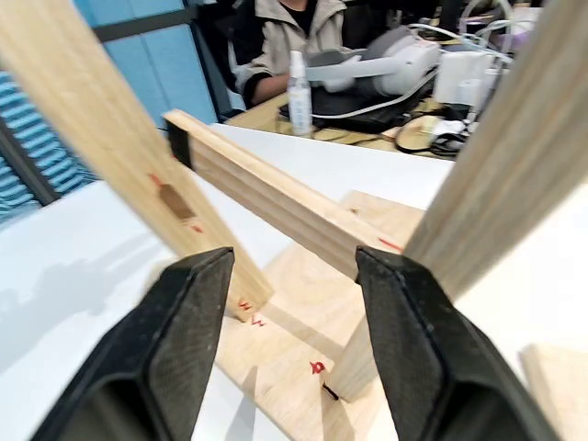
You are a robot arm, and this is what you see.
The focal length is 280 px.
the surface at (209,215) z-depth = 191 mm
the surface at (254,27) z distance from camera = 972 mm
the surface at (299,186) observed depth = 129 mm
